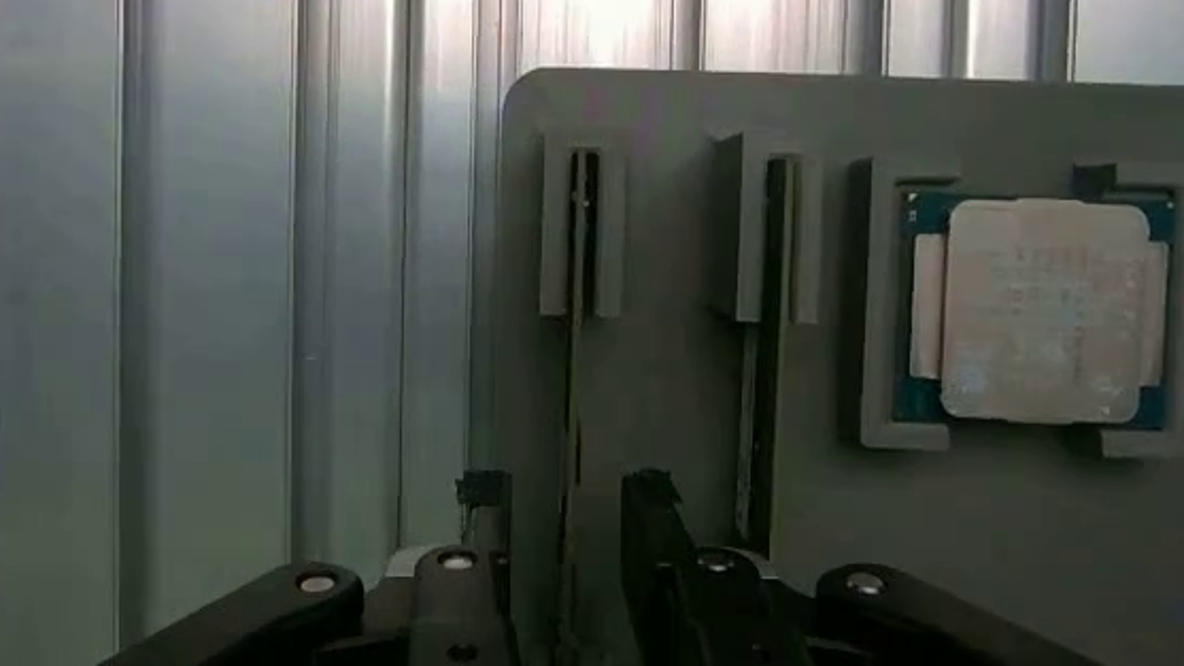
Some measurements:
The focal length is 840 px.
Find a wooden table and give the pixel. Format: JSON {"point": null}
Does this frame include the holder? Format: JSON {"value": true}
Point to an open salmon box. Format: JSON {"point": null}
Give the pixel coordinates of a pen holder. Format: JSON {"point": null}
Give a pixel on any ram, and its distance along the optical axis in mm. Format: JSON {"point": [572, 350], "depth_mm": 157}
